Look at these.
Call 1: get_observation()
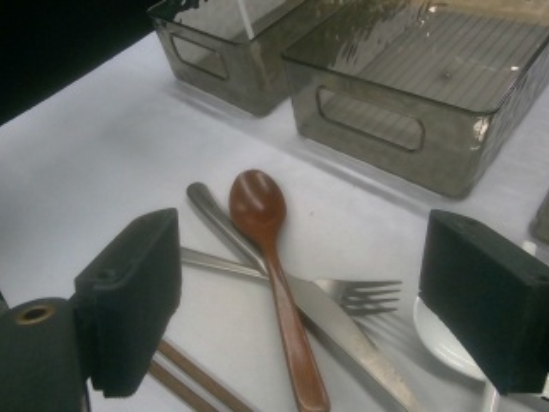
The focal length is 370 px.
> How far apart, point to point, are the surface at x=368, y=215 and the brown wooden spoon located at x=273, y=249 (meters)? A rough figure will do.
roughly 0.07 m
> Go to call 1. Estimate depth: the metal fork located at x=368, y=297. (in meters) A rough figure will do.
roughly 0.23 m
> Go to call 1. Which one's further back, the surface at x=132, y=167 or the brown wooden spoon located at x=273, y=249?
the surface at x=132, y=167
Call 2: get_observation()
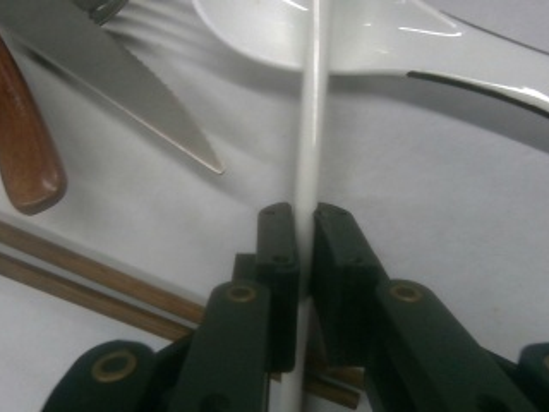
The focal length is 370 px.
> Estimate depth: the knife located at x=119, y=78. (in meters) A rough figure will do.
roughly 0.11 m
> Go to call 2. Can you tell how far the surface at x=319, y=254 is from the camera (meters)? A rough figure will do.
roughly 0.08 m
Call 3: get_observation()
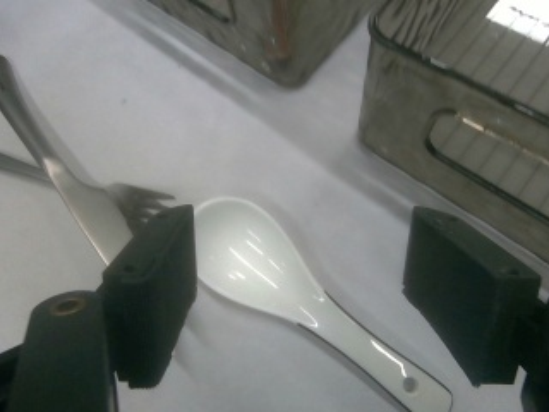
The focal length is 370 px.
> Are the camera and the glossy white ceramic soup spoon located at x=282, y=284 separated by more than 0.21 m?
no
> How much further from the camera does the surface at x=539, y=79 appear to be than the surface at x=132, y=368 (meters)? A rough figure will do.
roughly 0.13 m
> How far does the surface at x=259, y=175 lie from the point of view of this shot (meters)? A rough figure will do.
roughly 0.20 m
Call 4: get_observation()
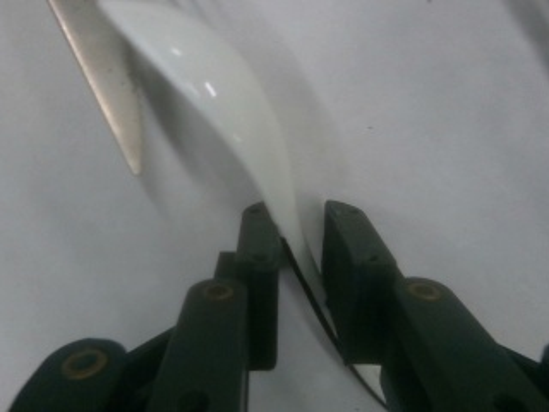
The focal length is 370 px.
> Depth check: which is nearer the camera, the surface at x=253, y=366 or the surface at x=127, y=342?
the surface at x=253, y=366
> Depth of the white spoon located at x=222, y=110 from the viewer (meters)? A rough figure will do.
roughly 0.08 m
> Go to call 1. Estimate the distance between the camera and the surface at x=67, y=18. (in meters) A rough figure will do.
roughly 0.91 m
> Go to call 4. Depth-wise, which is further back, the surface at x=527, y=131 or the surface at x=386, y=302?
the surface at x=527, y=131
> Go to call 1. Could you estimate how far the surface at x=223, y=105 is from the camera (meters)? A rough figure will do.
roughly 0.38 m
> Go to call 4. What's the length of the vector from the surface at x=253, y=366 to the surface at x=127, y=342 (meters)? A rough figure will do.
roughly 0.06 m
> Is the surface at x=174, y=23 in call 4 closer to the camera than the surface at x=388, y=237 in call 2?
yes
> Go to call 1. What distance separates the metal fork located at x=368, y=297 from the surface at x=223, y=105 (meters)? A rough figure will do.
roughly 0.25 m
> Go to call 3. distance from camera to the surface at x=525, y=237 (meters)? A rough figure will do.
roughly 0.16 m
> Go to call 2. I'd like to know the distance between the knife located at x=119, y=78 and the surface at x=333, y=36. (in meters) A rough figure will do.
roughly 0.06 m
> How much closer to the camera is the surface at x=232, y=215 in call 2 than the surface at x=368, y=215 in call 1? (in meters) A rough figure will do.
0.15 m
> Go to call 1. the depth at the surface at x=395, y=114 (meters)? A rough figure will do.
roughly 0.25 m
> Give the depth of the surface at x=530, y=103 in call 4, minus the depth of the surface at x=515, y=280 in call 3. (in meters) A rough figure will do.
0.05 m
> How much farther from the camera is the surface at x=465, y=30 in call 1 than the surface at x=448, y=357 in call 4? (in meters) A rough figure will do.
0.33 m
